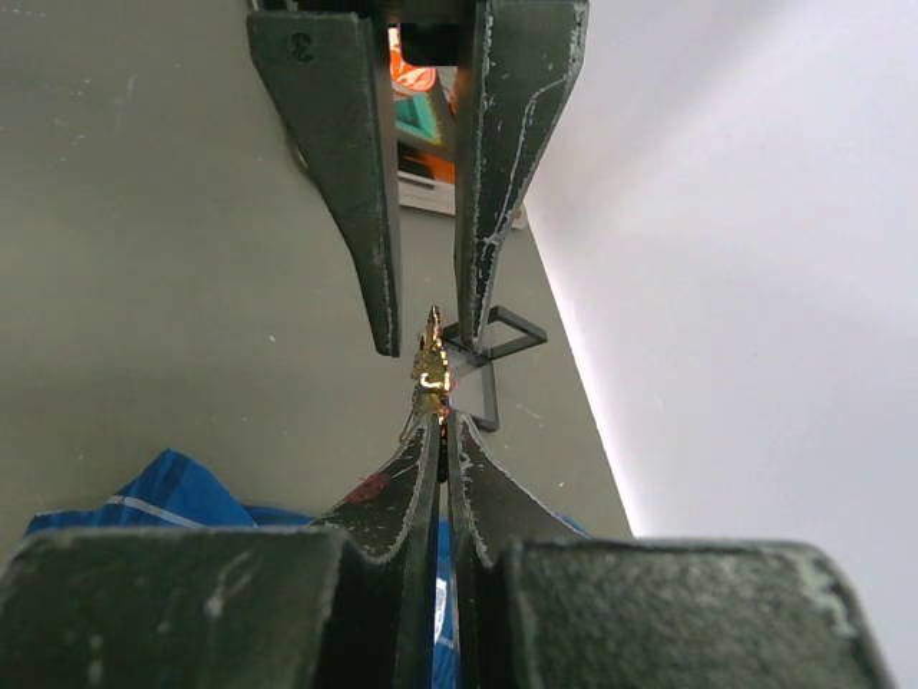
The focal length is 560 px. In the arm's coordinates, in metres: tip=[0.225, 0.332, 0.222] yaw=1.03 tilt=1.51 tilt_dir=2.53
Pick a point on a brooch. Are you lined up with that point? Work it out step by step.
Brooch: pixel (432, 368)
Where the gripper would land if lowered straight down: (123, 557)
Gap right in the picture ~ -0.012 m (as if seen from straight overhead; perspective puts the point's pixel right of the landing spot)
Gap up in the picture ~ 0.009 m
Picture right, in the arm's axes = (cos(yaw), sin(yaw)) = (cos(1.03), sin(1.03)) = (0.515, 0.857)
Picture up, in the arm's axes = (-sin(yaw), cos(yaw)) = (-0.857, 0.515)
Move = gap right * picture right + gap up * picture up = -0.012 * (0.515, 0.857) + 0.009 * (-0.857, 0.515) = (-0.014, -0.006) m
Target = tip + move = (0.225, 0.332) + (-0.014, -0.006) = (0.211, 0.326) m
Distance to move = sqrt((-0.014)**2 + (-0.006)**2) = 0.015 m
Lined up (within 0.02 m)? 0.015 < 0.02, so yes
